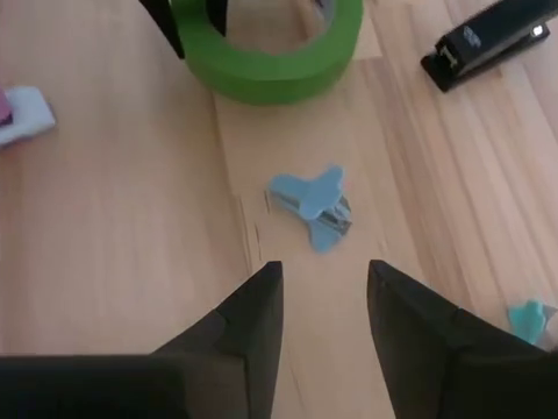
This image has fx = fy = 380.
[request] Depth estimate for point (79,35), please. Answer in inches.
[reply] approximately 10.7 in
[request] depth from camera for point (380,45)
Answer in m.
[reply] approximately 0.295 m
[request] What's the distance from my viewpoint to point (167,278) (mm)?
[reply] approximately 229 mm
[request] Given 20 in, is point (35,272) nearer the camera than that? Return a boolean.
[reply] true
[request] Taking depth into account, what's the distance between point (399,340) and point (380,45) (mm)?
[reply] approximately 271 mm
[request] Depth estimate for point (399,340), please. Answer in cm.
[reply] approximately 8.1 cm
